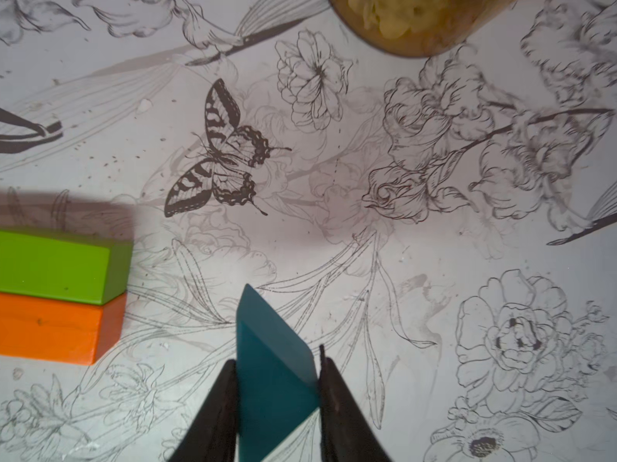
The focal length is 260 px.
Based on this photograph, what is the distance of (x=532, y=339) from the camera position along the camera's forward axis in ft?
0.767

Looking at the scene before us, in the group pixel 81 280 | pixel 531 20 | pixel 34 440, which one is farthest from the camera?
pixel 531 20

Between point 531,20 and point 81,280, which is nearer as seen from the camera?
point 81,280

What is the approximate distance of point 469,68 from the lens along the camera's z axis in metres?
0.215

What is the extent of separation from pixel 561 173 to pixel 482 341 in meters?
0.144

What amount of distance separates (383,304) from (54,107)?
25.1 centimetres

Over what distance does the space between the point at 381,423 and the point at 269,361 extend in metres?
0.166

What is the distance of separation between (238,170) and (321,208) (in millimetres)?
63

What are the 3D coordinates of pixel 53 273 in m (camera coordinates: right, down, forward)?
(-0.133, 0.021, 0.121)

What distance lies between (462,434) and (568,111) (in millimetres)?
257

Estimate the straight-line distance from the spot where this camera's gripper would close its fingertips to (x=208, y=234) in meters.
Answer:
0.103

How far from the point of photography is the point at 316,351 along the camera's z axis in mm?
188

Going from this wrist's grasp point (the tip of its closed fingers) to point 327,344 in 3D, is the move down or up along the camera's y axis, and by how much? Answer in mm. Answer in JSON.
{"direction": "down", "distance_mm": 27}

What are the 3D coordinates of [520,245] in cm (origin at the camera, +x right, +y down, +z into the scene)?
(16.7, 1.0, 22.9)

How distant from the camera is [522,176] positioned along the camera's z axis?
228 mm

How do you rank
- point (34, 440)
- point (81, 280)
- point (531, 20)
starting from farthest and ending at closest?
1. point (531, 20)
2. point (34, 440)
3. point (81, 280)

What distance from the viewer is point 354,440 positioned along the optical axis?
2.49 inches

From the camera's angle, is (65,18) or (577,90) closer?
(65,18)

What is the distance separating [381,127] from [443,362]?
0.567 ft

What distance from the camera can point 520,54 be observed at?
22.5cm

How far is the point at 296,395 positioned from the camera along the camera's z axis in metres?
0.084

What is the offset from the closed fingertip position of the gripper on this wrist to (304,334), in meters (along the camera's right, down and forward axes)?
(0.007, 0.019, 0.091)

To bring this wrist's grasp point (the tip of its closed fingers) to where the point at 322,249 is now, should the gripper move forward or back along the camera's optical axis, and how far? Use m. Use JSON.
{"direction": "forward", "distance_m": 0.093}

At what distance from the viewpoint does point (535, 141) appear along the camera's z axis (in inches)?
9.07

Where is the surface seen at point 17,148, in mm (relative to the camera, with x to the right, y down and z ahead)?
(-178, -47, 138)

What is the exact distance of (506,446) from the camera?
0.230m
